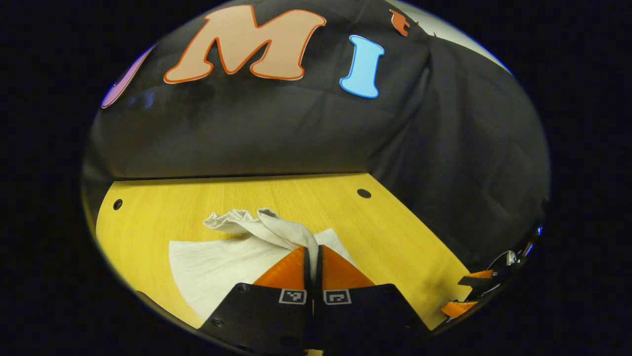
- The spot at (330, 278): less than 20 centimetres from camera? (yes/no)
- yes
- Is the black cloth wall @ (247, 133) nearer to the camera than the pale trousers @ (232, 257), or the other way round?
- the pale trousers
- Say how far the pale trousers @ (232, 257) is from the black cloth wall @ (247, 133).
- 36.2 centimetres
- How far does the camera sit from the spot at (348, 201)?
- 52.7 centimetres
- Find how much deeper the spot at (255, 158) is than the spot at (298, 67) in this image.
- 15.6 centimetres
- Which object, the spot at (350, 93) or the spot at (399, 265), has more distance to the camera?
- the spot at (350, 93)
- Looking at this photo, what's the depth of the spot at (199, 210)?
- 33.1 centimetres
